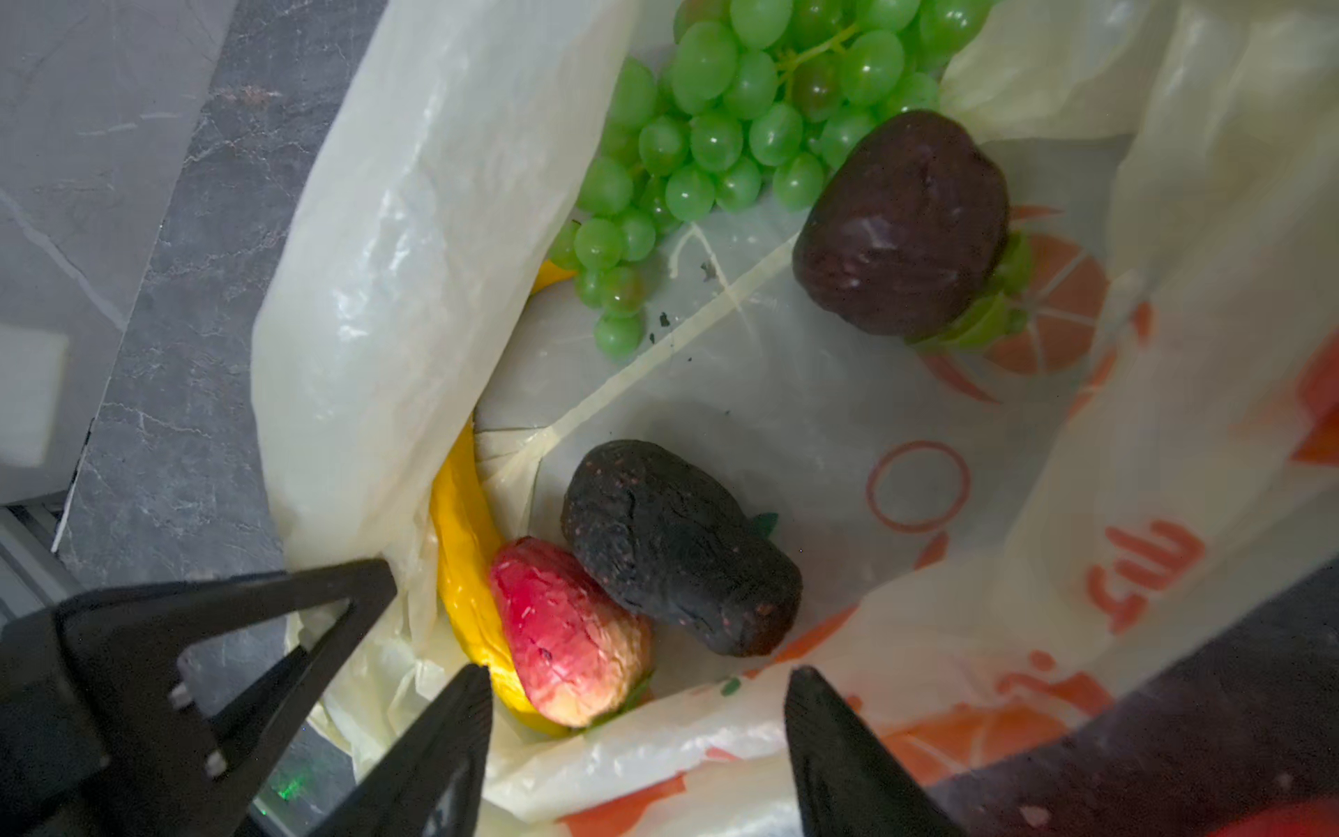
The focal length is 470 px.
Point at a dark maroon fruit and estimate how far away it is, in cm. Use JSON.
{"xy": [662, 536], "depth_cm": 14.9}
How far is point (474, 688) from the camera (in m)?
0.086
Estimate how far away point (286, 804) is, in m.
0.248
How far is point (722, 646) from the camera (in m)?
0.147
